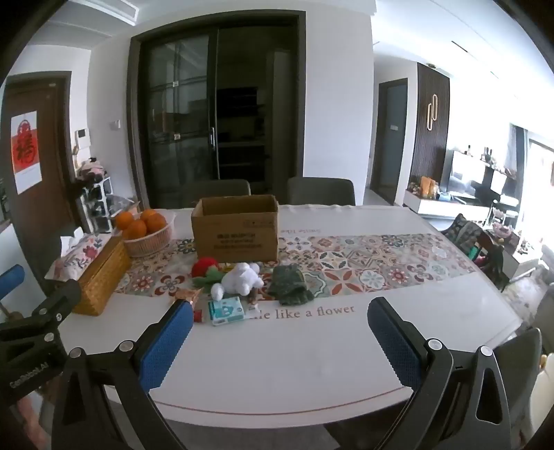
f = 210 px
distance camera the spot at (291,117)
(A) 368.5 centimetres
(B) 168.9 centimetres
(B)
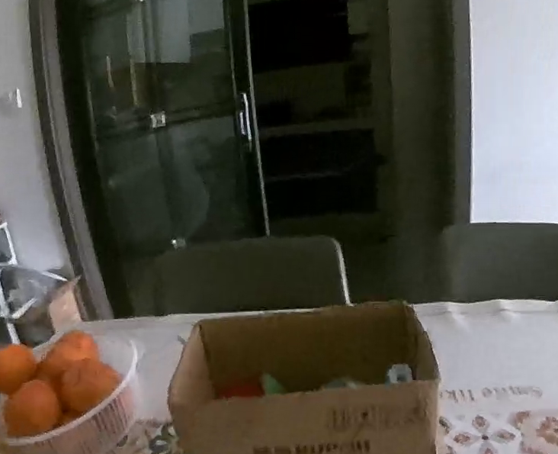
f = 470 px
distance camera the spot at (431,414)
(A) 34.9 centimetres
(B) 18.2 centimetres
(A)
